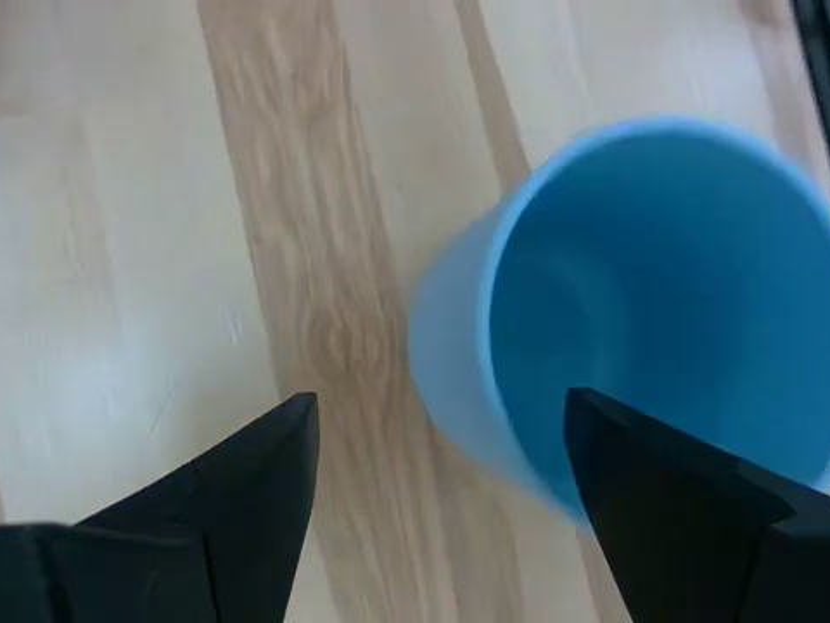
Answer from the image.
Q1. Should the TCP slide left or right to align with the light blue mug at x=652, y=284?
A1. right

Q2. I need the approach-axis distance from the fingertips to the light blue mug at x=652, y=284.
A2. 6.7 centimeters

